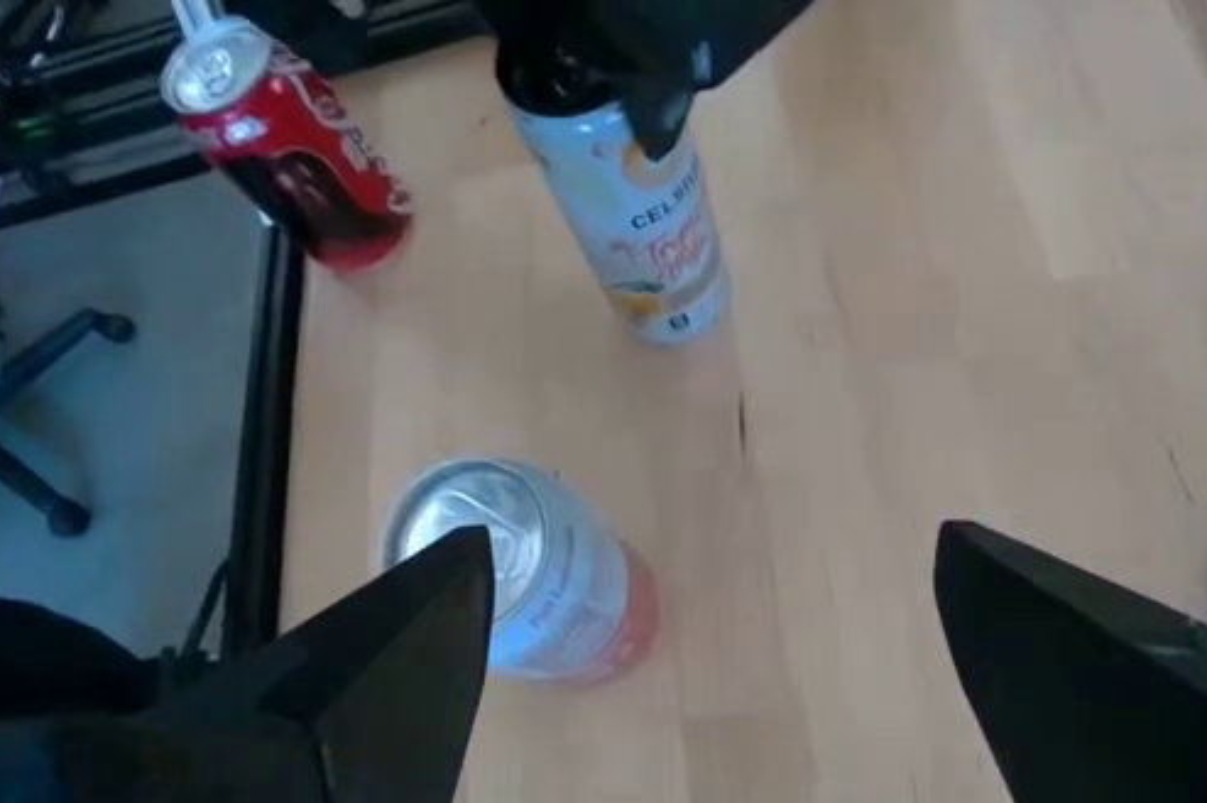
<question>Taking horizontal pixel position as a number rising toward the right, does the slim silver beverage can seen at 632,199 score higher than the red-and-silver can seen at 268,126?</question>
<answer>Yes</answer>
<question>Which direction, right or left as seen in the image, should the slim silver beverage can seen at 632,199 be nudged to get it farther from the red-and-silver can seen at 268,126?</question>
<answer>Right</answer>
